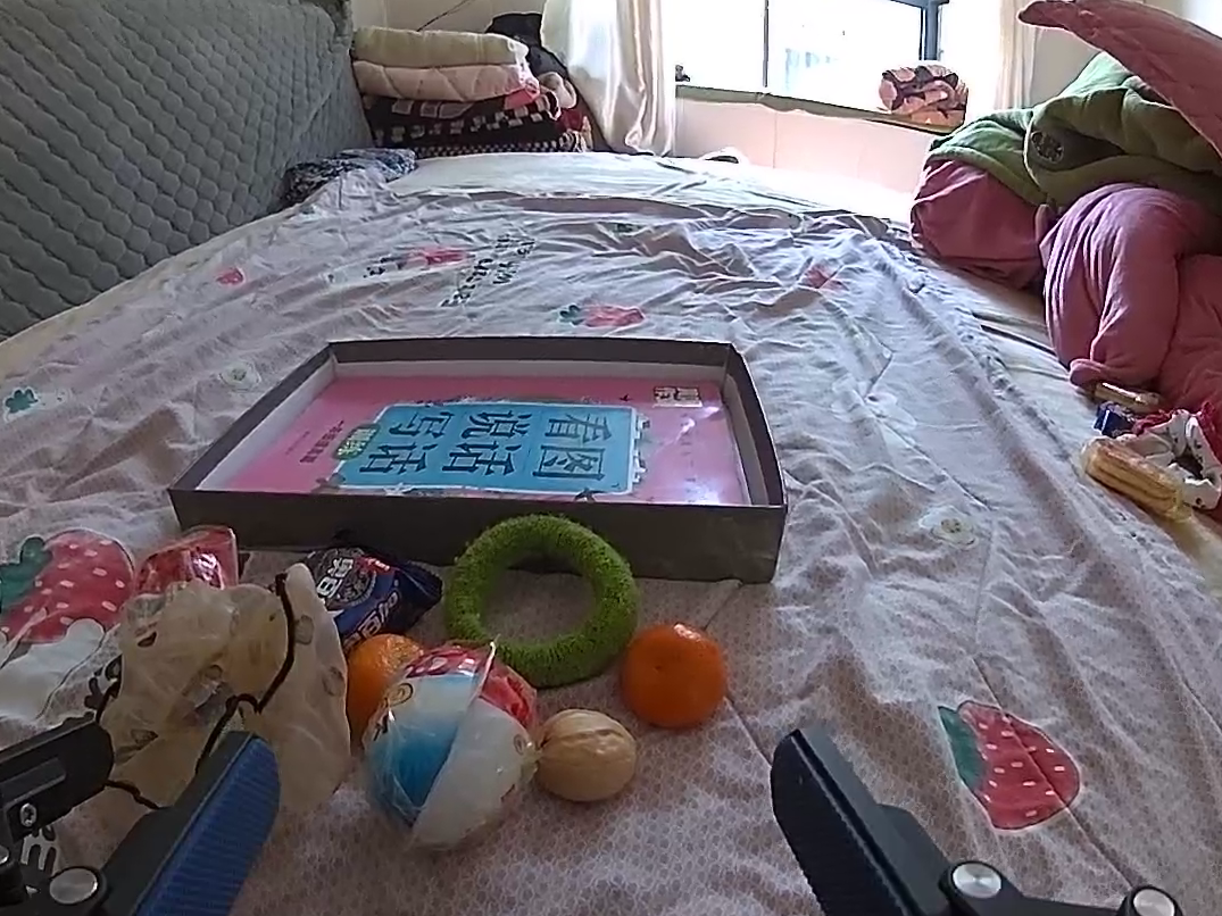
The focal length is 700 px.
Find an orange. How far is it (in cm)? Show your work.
Pixel: (672, 677)
Edges: (621, 675), (725, 675)
Size in the image = 725 − 621 = 104 px
Physical size ≈ 3.8 cm
Distance = focal length × physical size ÷ size in the image = 700 × 3.8 ÷ 104 = 25.6 cm
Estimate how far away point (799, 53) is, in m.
2.675
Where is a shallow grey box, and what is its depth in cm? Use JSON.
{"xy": [704, 544], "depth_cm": 29.7}
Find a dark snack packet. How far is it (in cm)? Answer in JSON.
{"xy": [375, 596], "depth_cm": 27.2}
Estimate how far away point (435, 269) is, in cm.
72.3
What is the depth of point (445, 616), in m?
0.271
